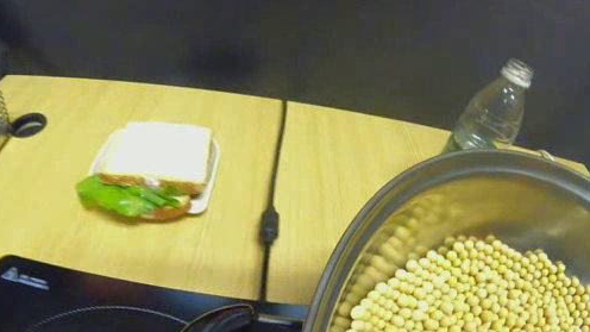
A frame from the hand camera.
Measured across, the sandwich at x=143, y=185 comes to 115 mm.
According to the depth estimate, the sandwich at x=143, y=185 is 364 mm from the camera.
